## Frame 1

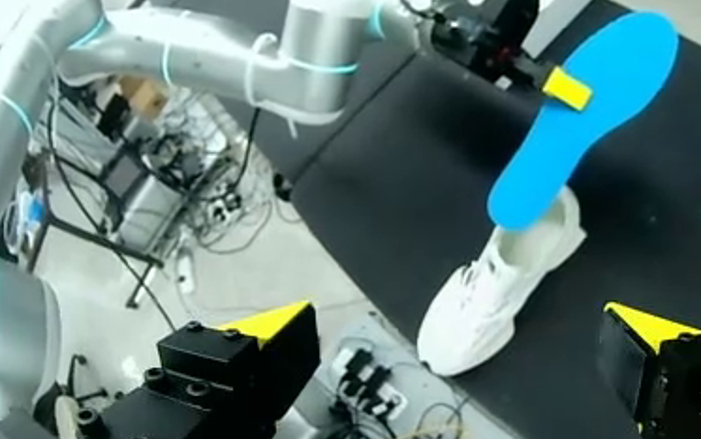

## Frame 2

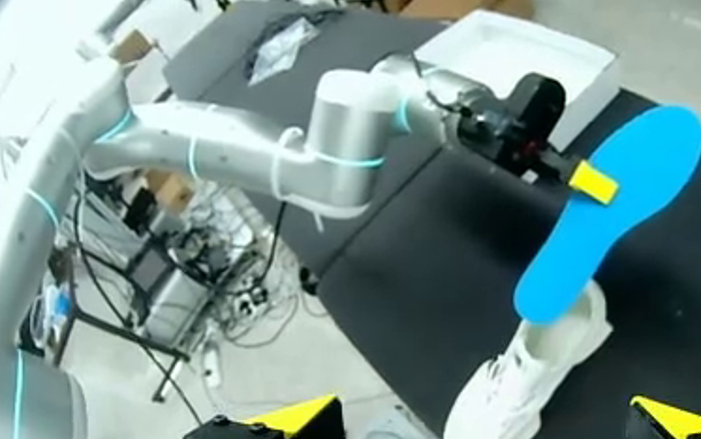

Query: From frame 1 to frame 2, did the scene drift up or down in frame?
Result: down
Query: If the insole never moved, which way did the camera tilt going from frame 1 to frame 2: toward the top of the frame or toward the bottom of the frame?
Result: toward the top of the frame
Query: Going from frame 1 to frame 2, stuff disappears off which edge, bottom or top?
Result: bottom
